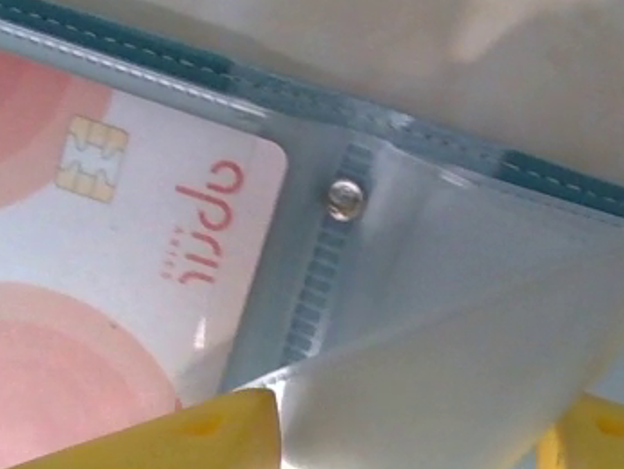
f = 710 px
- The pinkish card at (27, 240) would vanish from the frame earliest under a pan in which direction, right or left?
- right
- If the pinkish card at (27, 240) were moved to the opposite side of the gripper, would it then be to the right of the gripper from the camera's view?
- yes
